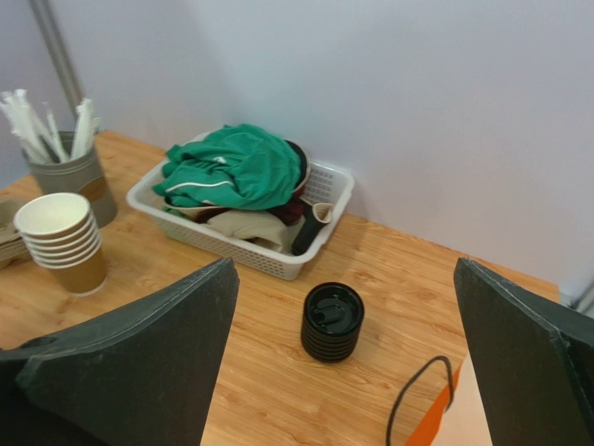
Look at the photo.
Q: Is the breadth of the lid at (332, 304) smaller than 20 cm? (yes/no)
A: Yes
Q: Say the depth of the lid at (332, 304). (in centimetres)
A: Approx. 60.6 cm
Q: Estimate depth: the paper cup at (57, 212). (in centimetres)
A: Approx. 57.0 cm
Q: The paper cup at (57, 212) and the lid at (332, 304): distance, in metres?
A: Approx. 0.420 m
